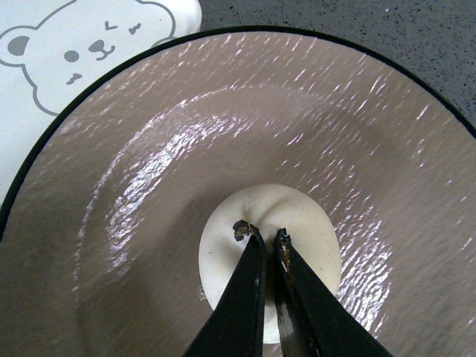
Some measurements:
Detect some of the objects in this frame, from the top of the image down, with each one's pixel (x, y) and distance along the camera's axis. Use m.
white bear placemat: [51, 50], 0.207 m
white round dough: [270, 207], 0.101 m
brown plate: [104, 220], 0.135 m

